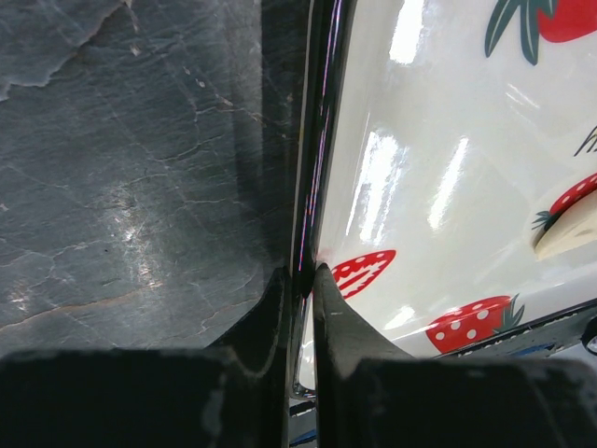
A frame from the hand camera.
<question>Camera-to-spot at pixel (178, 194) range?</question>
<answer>0.114 m</answer>
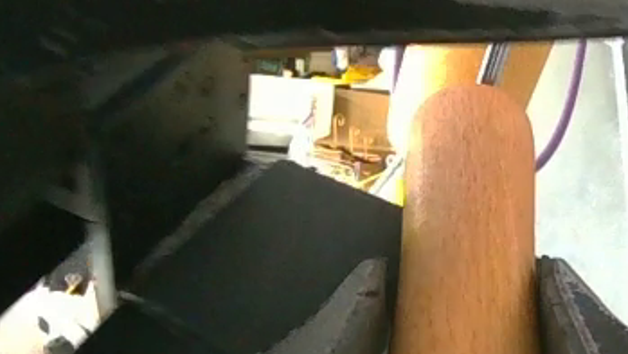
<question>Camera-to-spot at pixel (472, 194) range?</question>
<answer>0.142 m</answer>
